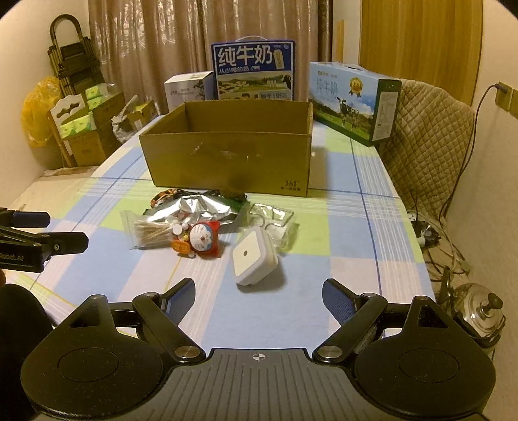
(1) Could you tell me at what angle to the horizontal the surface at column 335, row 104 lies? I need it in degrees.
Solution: 89
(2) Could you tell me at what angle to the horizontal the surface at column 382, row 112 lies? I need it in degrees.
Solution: 90
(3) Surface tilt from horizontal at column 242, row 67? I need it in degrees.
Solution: 89
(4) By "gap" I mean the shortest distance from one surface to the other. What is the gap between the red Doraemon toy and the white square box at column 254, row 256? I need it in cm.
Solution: 3.3
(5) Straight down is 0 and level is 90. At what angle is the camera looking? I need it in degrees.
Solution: 49
